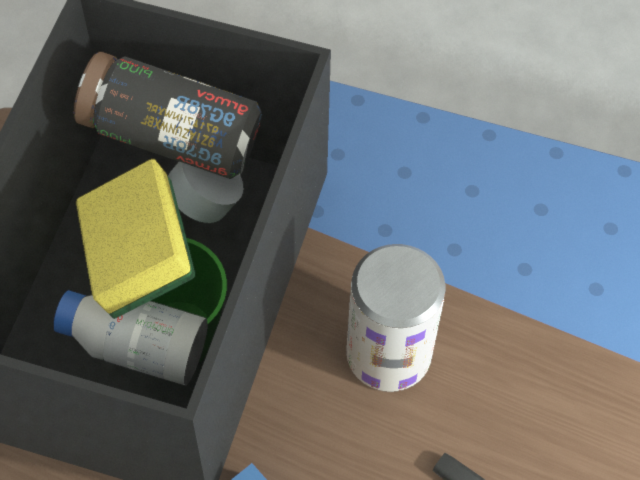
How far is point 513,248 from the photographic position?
42.14 inches

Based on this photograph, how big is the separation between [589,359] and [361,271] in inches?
8.65

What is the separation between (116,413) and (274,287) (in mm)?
189

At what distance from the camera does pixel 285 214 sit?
0.947 m

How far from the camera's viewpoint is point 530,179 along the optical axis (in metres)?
1.103

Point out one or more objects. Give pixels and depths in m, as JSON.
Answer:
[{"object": "sponge", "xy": [134, 239], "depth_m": 0.882}, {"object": "bottle", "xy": [136, 336], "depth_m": 0.884}]

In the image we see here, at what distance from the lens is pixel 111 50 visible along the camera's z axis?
102.7 centimetres

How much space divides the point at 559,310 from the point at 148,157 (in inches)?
14.28

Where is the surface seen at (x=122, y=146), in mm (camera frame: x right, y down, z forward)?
(-167, -79, 1108)

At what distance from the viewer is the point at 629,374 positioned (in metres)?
1.014

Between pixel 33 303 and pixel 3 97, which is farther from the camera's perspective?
pixel 3 97

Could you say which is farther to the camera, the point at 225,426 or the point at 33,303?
the point at 33,303

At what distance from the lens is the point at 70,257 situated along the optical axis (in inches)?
41.55

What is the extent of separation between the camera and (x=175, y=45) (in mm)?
995

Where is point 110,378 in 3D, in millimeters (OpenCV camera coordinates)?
(-161, 106, 1005)

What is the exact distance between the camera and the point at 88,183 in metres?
1.090

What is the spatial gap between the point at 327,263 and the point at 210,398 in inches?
9.37
